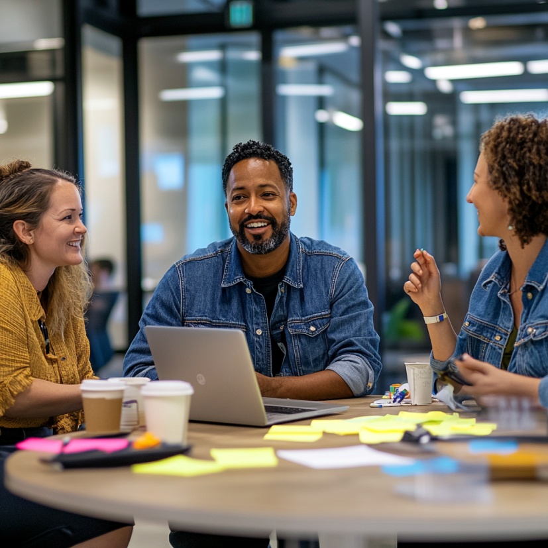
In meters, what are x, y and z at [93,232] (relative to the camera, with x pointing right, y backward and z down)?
(-1.53, -6.56, -0.35)

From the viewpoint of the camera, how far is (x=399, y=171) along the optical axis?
5.48 meters

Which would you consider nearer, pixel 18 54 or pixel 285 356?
pixel 285 356

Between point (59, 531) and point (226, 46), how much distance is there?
4.48 metres

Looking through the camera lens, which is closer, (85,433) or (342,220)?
(85,433)

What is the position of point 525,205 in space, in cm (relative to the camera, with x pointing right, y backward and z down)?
(63, -193, -17)

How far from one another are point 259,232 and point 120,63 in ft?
11.6

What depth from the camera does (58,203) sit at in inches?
91.9

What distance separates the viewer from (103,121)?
6.68 metres

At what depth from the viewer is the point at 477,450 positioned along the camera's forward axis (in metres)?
1.32

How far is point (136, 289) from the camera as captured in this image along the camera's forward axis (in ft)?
18.0

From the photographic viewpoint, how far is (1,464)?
1.85 meters

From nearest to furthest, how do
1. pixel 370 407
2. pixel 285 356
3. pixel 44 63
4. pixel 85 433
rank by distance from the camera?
1. pixel 85 433
2. pixel 370 407
3. pixel 285 356
4. pixel 44 63

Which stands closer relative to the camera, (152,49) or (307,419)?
(307,419)

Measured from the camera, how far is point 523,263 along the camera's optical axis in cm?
203

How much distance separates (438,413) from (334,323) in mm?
646

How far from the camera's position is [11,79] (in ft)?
17.5

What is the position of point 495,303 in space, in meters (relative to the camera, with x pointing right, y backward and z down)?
(0.60, -2.08, 0.08)

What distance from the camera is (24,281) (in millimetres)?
2148

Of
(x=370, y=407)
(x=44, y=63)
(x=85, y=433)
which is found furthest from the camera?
(x=44, y=63)

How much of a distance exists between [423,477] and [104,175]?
583cm

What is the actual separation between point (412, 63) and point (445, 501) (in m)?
4.74

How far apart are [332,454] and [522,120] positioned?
3.53 ft
